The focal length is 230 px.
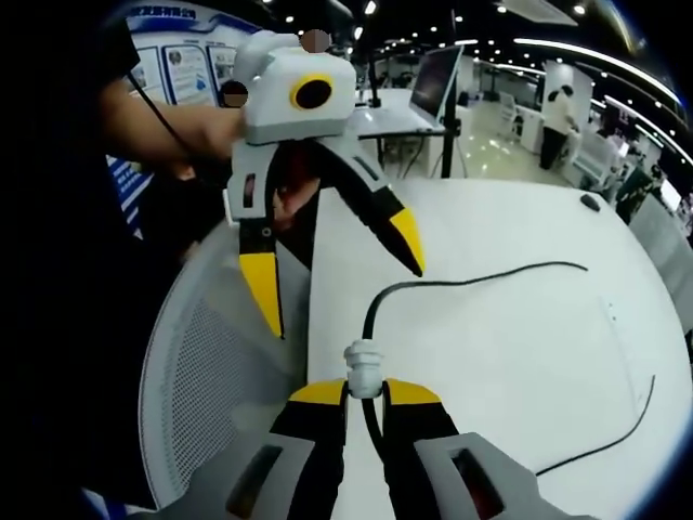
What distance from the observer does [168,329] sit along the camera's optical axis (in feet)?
0.57

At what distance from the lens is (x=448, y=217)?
0.46m

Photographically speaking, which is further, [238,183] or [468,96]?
[468,96]

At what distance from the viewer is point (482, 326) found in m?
0.29

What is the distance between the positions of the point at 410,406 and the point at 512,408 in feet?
0.85

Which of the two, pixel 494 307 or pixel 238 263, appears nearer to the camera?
pixel 238 263

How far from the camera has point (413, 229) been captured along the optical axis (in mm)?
159

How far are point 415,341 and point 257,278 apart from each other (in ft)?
0.78

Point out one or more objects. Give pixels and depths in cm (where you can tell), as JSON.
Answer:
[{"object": "gland", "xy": [366, 365], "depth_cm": 11.4}, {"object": "cable", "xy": [476, 281]}]

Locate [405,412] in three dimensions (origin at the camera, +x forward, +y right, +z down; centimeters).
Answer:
(7.5, 1.9, 5.5)

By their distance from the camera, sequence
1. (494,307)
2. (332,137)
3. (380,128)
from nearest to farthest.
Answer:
(332,137)
(494,307)
(380,128)

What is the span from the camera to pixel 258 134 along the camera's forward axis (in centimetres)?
11.9

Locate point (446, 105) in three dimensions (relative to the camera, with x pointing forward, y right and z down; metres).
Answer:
(0.520, 0.271, -0.494)

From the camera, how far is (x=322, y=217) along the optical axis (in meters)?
0.50

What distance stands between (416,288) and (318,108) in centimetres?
29.3

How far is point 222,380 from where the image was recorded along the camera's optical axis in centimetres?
20.9

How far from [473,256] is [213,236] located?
0.42 meters

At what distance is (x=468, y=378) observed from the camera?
250 mm
